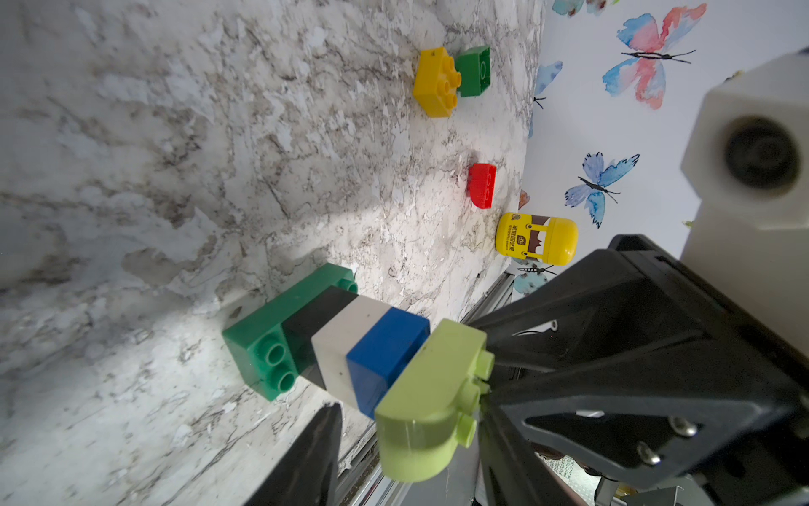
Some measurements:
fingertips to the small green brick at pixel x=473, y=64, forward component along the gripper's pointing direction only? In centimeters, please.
23.2 centimeters

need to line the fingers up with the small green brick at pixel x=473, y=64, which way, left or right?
right

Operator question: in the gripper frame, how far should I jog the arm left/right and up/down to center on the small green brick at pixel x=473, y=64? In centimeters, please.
5.7 centimeters to the right, 11.8 centimeters up

